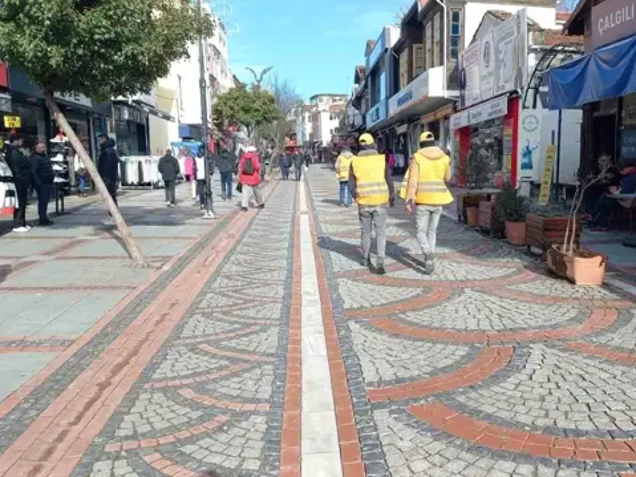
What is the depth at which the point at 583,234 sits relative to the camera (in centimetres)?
1027

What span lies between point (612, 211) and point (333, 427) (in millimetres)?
9162

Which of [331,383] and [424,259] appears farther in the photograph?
[424,259]

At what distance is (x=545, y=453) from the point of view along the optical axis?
3.01 metres

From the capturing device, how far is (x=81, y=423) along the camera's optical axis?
371cm

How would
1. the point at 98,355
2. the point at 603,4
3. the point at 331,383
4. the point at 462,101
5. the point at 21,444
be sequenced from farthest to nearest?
the point at 462,101 > the point at 603,4 > the point at 98,355 > the point at 331,383 > the point at 21,444

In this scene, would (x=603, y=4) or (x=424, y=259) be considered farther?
(x=603, y=4)

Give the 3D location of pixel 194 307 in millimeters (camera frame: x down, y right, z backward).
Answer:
(741, -1318, -6298)

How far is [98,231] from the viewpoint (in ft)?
38.5

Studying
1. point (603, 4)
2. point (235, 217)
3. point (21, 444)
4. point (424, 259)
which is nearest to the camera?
point (21, 444)

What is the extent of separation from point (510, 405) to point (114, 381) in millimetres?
2821

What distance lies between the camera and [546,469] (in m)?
2.86

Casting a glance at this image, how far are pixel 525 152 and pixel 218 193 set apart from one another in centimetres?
1178

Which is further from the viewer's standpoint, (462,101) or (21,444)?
(462,101)

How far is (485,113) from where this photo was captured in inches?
734

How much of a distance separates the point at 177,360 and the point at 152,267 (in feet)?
12.5

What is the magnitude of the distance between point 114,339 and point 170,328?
1.66 ft

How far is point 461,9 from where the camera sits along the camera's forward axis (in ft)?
71.3

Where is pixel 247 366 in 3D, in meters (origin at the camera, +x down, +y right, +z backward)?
(0.98, -0.54, -4.50)

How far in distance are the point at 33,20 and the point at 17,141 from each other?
191 inches

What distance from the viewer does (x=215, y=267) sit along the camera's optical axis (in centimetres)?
835

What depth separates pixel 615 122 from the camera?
11668 millimetres

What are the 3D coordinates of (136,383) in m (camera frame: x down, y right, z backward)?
(1.05, -1.32, -4.30)
